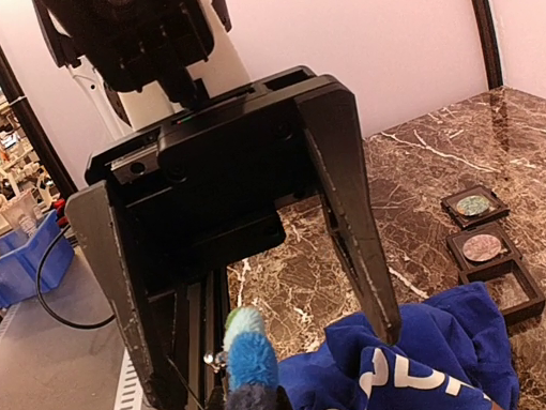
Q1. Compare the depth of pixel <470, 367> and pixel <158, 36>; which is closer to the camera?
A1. pixel <158, 36>

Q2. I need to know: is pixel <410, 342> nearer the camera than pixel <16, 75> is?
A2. yes

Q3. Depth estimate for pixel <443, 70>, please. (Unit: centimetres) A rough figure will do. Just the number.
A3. 71

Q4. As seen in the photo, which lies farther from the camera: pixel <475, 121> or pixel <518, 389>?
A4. pixel <475, 121>

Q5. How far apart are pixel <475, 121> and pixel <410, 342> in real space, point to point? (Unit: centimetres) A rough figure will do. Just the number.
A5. 57

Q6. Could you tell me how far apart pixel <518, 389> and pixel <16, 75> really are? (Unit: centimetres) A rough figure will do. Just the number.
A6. 91

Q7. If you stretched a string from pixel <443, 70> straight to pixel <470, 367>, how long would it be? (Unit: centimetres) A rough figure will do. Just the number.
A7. 67

